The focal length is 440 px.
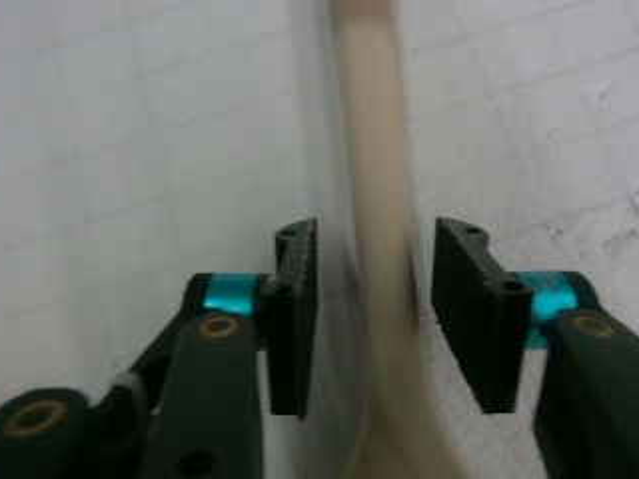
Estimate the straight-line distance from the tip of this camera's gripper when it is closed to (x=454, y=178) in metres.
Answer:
0.033

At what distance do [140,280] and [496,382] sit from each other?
9.1 cm

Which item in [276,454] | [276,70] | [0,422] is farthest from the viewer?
[276,70]

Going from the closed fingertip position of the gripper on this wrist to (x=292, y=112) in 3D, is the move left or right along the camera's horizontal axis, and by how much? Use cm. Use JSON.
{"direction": "left", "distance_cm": 1.9}

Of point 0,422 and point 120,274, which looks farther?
point 120,274

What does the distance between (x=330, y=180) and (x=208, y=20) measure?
6.3 centimetres

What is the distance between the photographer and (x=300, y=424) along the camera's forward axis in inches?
4.21

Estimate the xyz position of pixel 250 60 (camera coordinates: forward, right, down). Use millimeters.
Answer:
(127, -20, -52)

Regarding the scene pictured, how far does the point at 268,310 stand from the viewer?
68 millimetres

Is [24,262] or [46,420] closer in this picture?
[46,420]

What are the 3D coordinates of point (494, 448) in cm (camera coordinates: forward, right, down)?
(10.1, 4.1, 4.9)

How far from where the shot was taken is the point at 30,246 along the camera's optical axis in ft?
0.400

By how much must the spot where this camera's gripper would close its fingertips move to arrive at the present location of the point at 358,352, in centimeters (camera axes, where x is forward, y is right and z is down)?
(-0.6, -0.2, 2.1)

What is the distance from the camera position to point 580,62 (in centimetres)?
11.9

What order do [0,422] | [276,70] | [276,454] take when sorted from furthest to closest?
[276,70] → [276,454] → [0,422]

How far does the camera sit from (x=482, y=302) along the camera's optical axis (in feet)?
0.235

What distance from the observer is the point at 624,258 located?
0.354ft

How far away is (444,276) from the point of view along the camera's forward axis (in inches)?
3.44

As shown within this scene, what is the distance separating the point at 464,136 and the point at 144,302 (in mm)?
97

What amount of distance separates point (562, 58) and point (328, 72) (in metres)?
0.066

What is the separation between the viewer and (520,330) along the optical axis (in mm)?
67

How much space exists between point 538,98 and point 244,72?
8.3 cm

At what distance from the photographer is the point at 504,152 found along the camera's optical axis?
0.380 feet

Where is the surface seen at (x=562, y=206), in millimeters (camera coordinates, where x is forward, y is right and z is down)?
(112, 64, -9)

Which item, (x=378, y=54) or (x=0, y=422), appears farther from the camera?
(x=378, y=54)

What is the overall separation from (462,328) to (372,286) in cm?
2.2

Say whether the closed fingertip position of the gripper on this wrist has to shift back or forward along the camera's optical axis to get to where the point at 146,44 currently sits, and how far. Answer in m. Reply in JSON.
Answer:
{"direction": "forward", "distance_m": 0.020}
